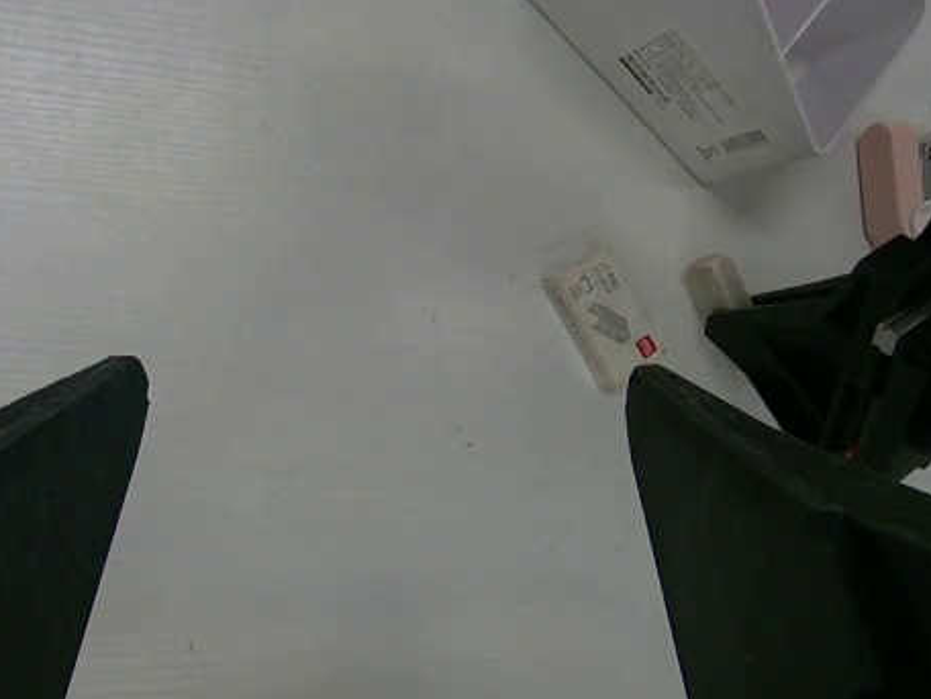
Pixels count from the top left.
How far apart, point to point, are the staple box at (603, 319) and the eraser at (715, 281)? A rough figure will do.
approx. 6 centimetres
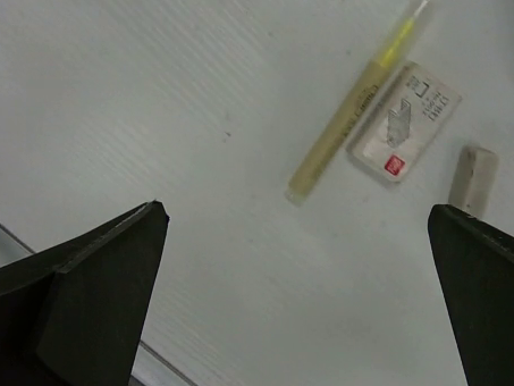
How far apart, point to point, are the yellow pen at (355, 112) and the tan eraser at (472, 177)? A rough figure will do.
approx. 7 centimetres
